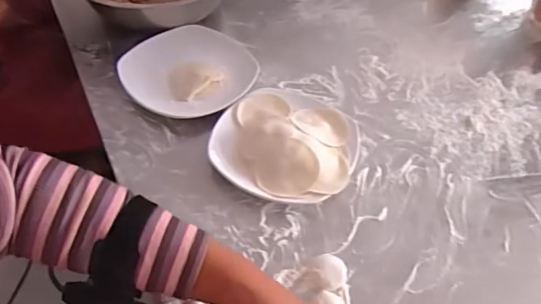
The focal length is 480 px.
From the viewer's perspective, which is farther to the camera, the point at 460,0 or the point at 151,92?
the point at 460,0

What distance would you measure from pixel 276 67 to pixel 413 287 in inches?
14.77

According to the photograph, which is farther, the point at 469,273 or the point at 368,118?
the point at 368,118

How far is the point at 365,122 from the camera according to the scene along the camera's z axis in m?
0.671

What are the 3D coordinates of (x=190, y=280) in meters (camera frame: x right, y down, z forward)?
(-0.065, 0.105, 0.392)

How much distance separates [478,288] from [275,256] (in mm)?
221

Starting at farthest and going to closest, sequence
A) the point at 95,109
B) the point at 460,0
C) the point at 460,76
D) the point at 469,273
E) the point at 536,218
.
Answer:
the point at 460,0, the point at 460,76, the point at 95,109, the point at 536,218, the point at 469,273

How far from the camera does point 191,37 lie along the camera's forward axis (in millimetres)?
732

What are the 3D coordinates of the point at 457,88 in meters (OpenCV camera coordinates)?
(0.284, -0.096, 0.727)

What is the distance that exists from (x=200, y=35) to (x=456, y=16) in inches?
17.87

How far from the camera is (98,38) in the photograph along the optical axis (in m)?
0.757

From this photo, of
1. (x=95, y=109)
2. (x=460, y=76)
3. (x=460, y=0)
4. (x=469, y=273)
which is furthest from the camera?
(x=460, y=0)

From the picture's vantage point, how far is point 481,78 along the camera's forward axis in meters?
0.747

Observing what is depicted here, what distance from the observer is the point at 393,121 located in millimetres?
669

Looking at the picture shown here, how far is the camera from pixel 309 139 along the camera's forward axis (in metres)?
0.603

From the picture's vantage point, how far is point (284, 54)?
0.742 m

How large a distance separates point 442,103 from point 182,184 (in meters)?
0.393

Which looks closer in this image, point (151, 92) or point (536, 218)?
point (536, 218)

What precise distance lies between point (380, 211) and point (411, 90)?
23.0 centimetres

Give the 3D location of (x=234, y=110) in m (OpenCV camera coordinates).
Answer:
(-0.048, -0.056, 0.644)

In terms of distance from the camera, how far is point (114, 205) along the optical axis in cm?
38.7

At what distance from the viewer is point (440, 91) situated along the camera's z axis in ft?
2.362

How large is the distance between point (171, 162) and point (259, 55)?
24.7 cm
